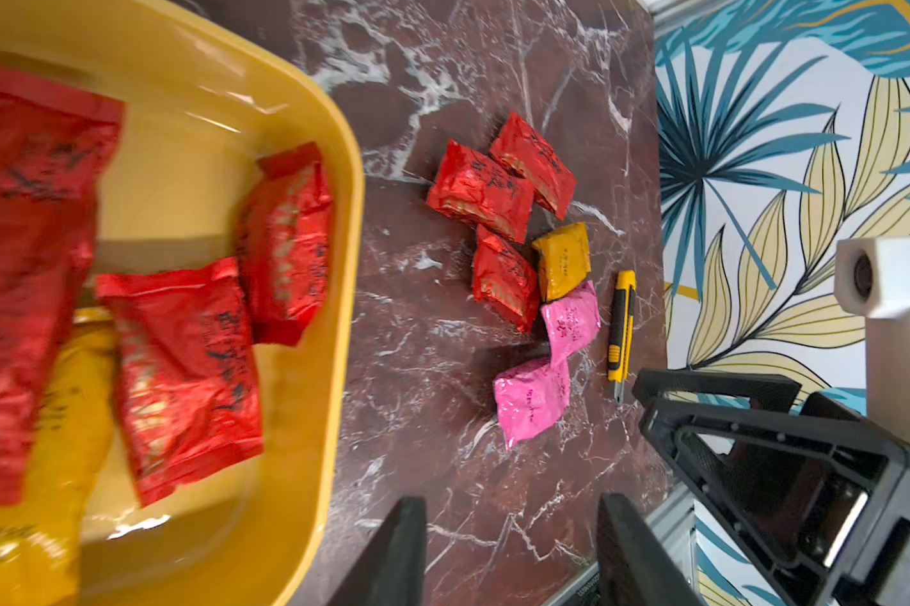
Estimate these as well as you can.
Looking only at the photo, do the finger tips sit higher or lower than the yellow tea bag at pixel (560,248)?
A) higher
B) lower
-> B) lower
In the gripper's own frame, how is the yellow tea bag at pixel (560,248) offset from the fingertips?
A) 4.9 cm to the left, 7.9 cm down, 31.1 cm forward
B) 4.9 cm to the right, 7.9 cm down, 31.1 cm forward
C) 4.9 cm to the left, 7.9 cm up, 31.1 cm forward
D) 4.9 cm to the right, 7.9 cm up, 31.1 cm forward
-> B) 4.9 cm to the right, 7.9 cm down, 31.1 cm forward
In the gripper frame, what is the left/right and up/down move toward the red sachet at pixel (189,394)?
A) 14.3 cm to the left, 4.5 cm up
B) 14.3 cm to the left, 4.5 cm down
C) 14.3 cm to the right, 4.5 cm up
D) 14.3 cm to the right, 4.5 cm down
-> B) 14.3 cm to the left, 4.5 cm down
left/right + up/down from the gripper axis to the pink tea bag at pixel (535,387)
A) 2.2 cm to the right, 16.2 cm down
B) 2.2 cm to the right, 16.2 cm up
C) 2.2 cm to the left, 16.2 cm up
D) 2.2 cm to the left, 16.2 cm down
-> A) 2.2 cm to the right, 16.2 cm down
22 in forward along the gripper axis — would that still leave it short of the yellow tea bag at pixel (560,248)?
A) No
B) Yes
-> A) No
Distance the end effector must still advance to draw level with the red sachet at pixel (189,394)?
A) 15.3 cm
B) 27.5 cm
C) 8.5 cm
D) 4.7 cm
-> C) 8.5 cm
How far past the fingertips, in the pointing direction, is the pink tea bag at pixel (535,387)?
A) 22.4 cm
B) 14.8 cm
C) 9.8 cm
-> A) 22.4 cm
